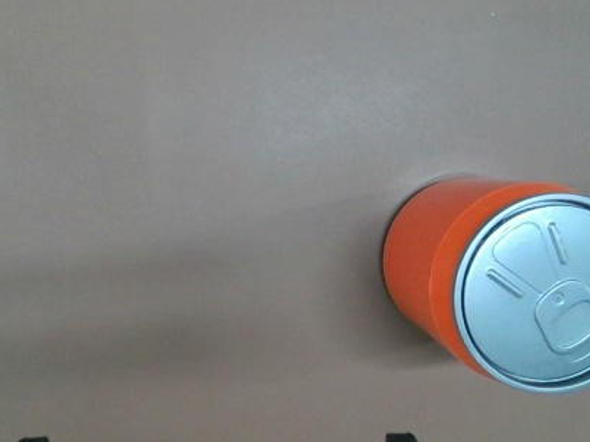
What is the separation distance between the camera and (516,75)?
648mm

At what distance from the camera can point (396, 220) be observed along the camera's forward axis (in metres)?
0.633

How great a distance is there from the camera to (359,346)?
2.167 ft

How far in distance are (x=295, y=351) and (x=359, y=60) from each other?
0.336m

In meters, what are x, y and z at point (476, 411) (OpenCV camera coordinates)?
(0.215, 0.227, 0.680)

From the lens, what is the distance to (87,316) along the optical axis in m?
0.630

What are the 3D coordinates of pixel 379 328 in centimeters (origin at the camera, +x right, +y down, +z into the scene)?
(9.7, 12.5, 66.1)

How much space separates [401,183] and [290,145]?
0.132 meters

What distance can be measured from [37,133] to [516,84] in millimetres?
533

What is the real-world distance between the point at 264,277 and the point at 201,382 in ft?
0.473

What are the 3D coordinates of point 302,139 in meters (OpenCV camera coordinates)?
(0.007, -0.090, 0.634)

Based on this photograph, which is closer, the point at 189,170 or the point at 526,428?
the point at 189,170

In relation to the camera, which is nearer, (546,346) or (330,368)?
(546,346)

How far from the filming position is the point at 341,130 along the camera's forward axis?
63.7 cm

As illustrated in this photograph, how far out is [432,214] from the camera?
0.548m

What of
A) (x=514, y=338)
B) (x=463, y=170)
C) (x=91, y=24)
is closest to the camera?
(x=514, y=338)

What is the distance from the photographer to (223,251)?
2.090 ft

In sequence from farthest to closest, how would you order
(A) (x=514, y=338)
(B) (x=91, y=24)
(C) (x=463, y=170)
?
(C) (x=463, y=170) → (B) (x=91, y=24) → (A) (x=514, y=338)

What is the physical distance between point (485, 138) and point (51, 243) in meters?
0.501

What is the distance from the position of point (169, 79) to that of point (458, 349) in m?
0.402

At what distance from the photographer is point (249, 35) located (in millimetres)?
618

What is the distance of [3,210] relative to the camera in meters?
0.611

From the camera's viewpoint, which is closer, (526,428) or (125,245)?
(125,245)
